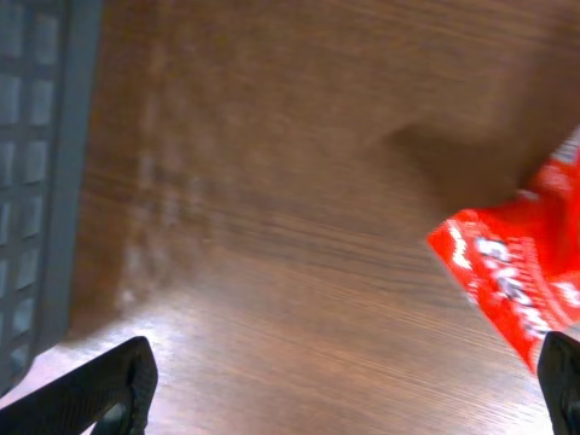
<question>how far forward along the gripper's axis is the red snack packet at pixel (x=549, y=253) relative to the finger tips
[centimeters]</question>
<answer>10.0 cm</answer>
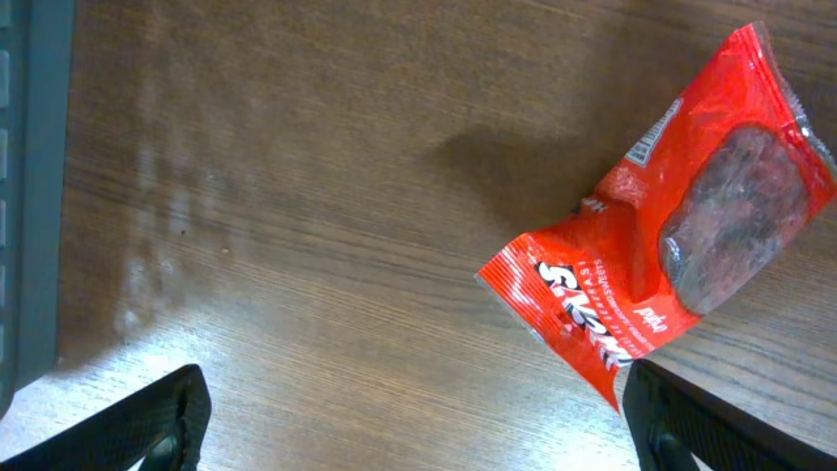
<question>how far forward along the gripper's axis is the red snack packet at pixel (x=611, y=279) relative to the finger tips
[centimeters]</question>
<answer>8.4 cm</answer>
